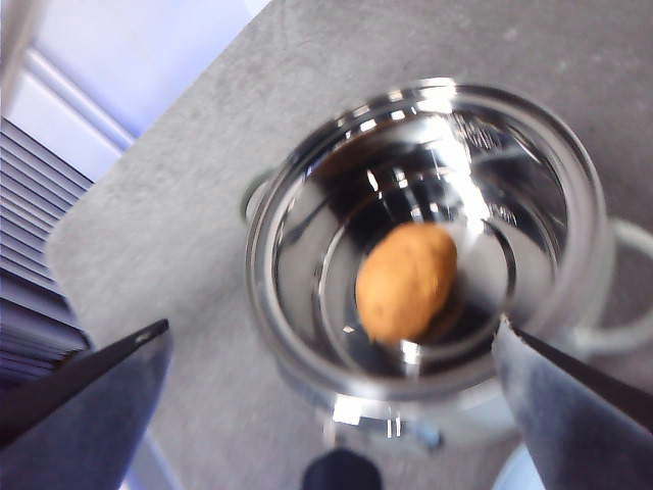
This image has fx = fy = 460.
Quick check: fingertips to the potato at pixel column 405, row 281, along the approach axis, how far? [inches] 6.7
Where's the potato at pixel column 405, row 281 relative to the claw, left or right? right
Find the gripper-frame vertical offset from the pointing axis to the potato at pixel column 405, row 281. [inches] down: 2.6
